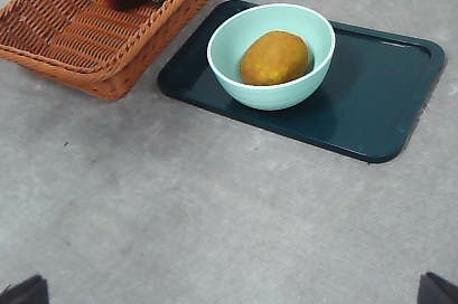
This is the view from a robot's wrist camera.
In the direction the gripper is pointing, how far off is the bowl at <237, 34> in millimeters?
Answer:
~418 mm
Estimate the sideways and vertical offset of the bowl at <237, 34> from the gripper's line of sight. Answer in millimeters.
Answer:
5 mm right, 16 mm up
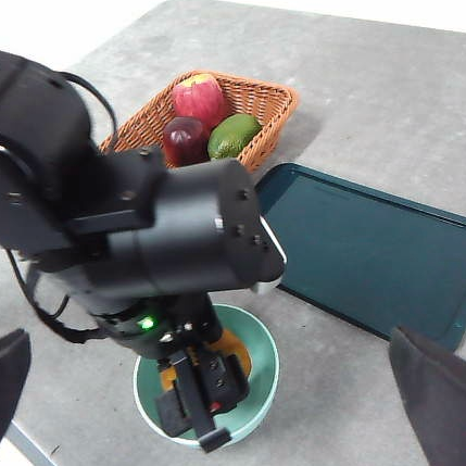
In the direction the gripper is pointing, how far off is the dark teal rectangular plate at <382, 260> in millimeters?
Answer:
~339 mm
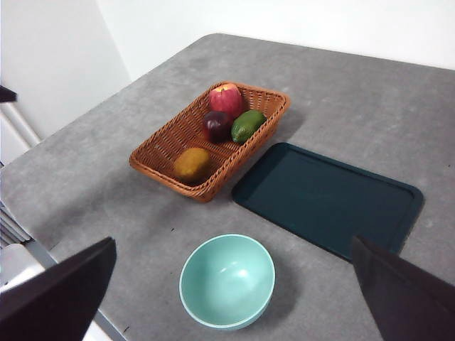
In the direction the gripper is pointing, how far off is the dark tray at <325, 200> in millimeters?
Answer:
~351 mm
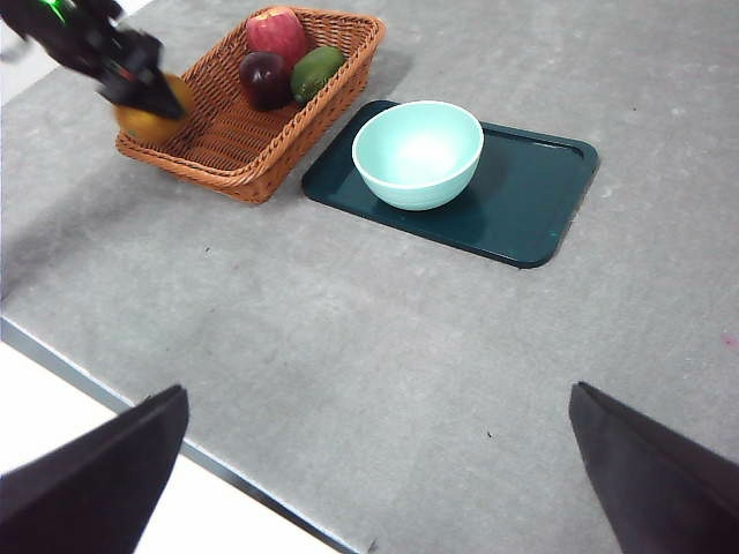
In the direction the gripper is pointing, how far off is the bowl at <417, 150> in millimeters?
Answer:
~430 mm
